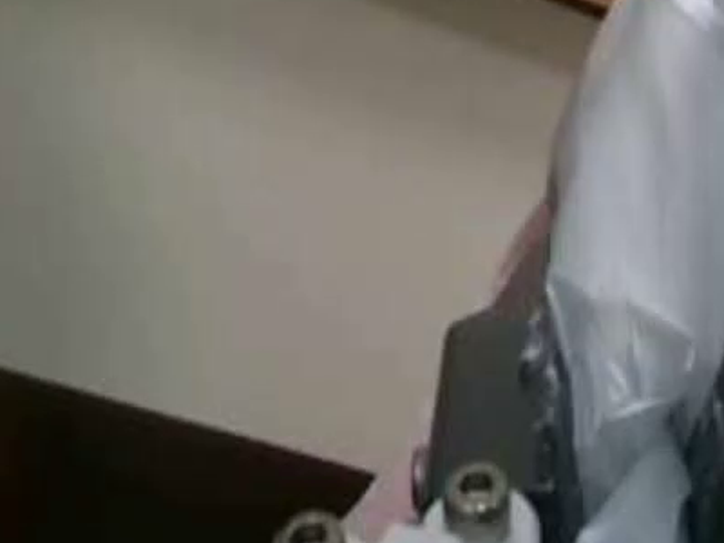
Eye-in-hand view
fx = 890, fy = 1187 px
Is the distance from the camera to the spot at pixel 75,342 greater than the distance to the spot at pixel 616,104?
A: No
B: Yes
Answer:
B
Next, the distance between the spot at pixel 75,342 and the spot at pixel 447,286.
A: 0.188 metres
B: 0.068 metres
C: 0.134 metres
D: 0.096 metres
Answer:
C
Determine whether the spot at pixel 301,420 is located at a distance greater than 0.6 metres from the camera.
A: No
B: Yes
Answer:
A
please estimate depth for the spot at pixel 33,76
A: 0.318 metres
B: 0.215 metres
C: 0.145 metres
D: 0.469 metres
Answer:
A
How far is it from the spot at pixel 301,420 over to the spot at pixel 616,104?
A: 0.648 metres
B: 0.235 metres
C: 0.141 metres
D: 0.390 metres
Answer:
B
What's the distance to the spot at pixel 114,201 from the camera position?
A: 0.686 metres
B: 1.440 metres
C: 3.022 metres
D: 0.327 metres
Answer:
D
